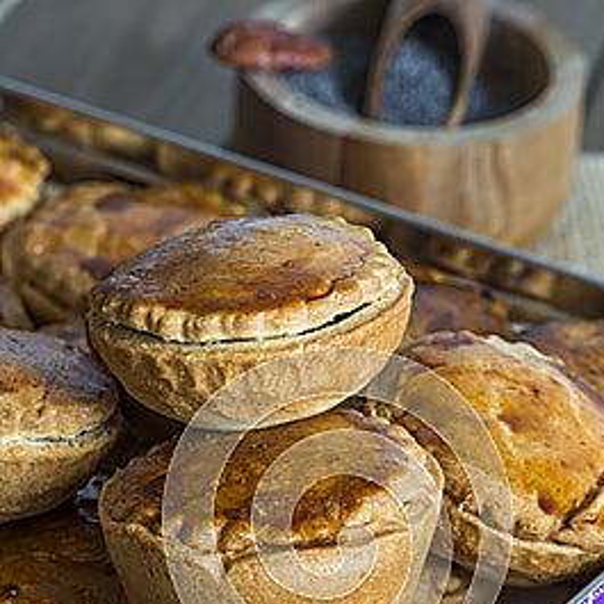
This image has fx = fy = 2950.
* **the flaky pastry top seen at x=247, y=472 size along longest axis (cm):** 7.2
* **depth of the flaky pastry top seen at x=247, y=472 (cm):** 62.8
